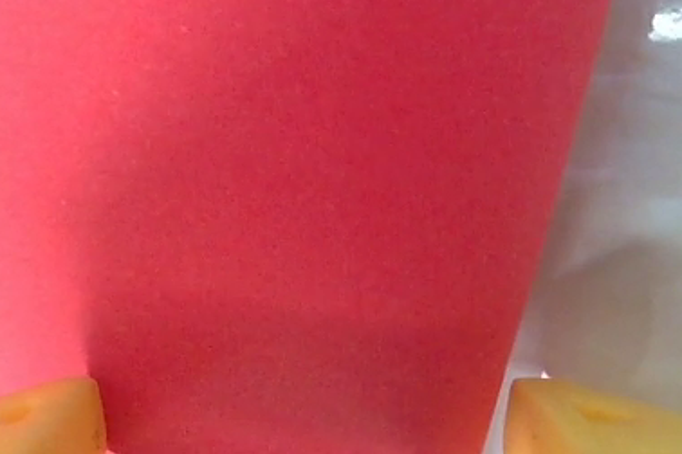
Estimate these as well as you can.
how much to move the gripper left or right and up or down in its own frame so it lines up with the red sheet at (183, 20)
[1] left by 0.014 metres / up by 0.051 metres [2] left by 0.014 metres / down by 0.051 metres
1
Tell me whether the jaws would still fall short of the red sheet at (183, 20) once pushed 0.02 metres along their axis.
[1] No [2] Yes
1
